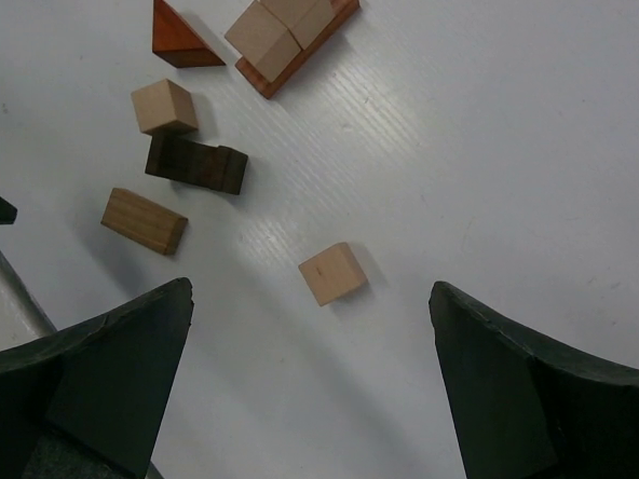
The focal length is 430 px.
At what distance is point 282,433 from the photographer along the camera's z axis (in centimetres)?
30.1

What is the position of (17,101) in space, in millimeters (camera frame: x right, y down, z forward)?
(-250, -114, 350)

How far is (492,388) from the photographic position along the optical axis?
0.092 meters

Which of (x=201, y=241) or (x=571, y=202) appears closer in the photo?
(x=571, y=202)

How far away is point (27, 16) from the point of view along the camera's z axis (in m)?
0.346

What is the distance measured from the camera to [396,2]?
0.277 metres

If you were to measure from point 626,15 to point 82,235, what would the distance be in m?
0.403

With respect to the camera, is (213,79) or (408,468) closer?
(408,468)

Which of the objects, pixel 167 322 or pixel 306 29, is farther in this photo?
pixel 306 29

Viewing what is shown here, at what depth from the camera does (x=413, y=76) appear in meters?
0.275

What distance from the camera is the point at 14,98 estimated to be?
1.149 ft

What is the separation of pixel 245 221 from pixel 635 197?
248 mm

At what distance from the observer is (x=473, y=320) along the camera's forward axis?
104 millimetres

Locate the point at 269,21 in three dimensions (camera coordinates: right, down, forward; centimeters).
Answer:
(-3.0, -13.1, 25.2)

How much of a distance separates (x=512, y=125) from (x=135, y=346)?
0.248 metres

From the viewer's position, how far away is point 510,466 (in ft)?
0.275

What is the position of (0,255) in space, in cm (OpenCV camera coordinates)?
(-26.9, 1.3, 35.8)

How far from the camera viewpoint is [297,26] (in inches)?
9.92

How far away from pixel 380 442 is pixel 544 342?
22.7 cm

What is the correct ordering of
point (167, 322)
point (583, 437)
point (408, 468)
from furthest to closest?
point (408, 468), point (167, 322), point (583, 437)

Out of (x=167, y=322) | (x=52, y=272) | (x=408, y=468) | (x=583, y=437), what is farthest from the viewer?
(x=52, y=272)

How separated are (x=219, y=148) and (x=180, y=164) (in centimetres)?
3.9

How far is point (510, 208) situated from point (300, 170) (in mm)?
139
